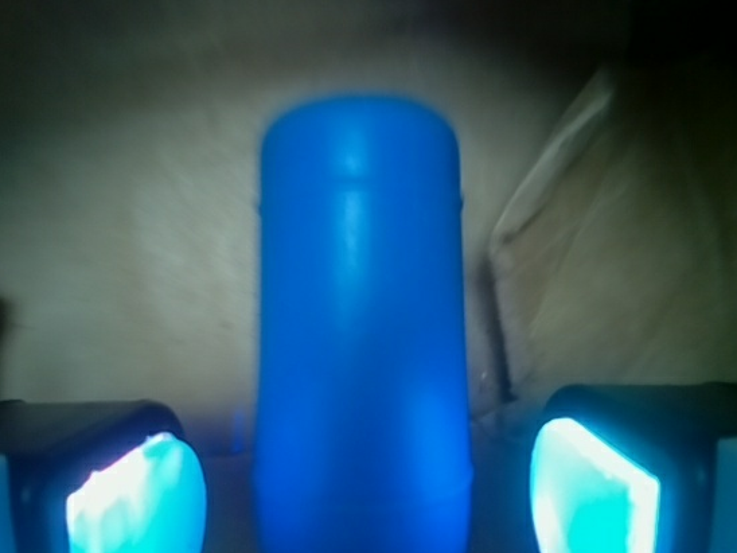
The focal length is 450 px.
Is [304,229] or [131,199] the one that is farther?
[131,199]

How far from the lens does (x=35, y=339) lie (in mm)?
80

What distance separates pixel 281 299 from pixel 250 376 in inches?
1.09

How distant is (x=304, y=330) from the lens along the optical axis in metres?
0.061

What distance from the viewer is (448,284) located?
0.213 ft

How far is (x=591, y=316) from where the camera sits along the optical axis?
8.6 cm

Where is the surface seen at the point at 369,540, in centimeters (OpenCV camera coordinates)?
(0.0, 3.3, 5.5)

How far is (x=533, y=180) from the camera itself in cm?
7.3

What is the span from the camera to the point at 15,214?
8.1 cm

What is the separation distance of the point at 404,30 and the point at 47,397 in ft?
0.330

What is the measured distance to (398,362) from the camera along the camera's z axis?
0.194 feet

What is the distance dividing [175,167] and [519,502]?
0.305 ft

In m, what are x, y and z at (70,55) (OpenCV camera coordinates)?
(-0.056, -0.042, 0.077)

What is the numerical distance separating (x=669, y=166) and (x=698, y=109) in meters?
0.013

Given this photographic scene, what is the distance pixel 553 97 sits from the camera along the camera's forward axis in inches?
3.53

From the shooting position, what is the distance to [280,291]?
6.3 centimetres

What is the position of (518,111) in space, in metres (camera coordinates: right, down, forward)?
(0.030, -0.033, 0.090)

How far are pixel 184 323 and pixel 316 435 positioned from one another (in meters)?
0.040

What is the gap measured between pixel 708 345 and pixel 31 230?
0.453 ft

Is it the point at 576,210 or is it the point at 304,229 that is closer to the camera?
the point at 304,229
